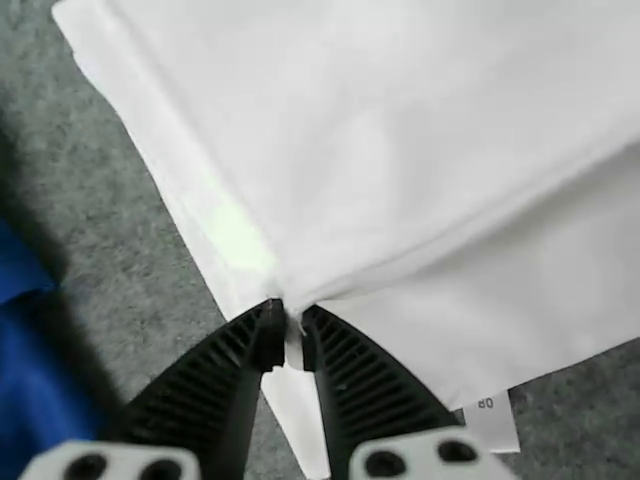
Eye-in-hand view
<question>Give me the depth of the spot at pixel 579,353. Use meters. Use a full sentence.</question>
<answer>Measured from the camera, the spot at pixel 579,353 is 0.136 m away.</answer>
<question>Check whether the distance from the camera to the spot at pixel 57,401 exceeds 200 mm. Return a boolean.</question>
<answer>false</answer>
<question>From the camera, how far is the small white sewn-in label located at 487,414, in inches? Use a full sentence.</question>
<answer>Measured from the camera, the small white sewn-in label located at 487,414 is 5.8 in away.</answer>
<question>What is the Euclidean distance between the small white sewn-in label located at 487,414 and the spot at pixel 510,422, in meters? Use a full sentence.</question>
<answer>Between the small white sewn-in label located at 487,414 and the spot at pixel 510,422, the distance is 0.008 m.</answer>
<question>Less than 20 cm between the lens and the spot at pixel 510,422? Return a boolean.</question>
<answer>true</answer>
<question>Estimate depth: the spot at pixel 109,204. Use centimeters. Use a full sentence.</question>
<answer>From the lens, the spot at pixel 109,204 is about 15.6 cm away.</answer>
